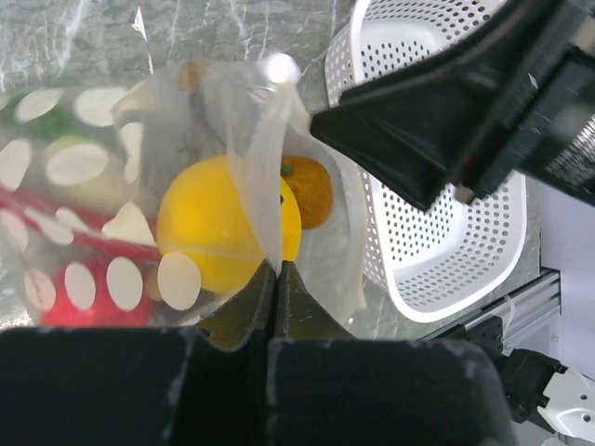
<question>camera to the spot at (x=586, y=189) distance pls</question>
<answer>168 millimetres</answer>
<question>Along the viewing direction, how far away is the spot at (x=338, y=253)?</question>
<answer>436 millimetres</answer>
<question>Distance of the spot at (x=502, y=194) from camera < 1000 millimetres? (yes/no)</question>
<answer>yes</answer>
<question>Depth order question: does the spot at (x=462, y=333) come after the spot at (x=461, y=199) going away from the camera? (yes/no)</question>
<answer>yes</answer>
<question>Report the point-to-point distance between the spot at (x=39, y=19) and the spot at (x=586, y=189).</question>
<answer>377 millimetres</answer>
<question>closer to camera: the spot at (x=572, y=62) or the spot at (x=39, y=19)?</question>
<answer>the spot at (x=572, y=62)</answer>
<question>Say how far the spot at (x=462, y=333) is from the spot at (x=502, y=194).</question>
<answer>224 millimetres</answer>
<question>what's the real distance the spot at (x=461, y=199) to the spot at (x=572, y=62)</question>
<answer>69 millimetres</answer>
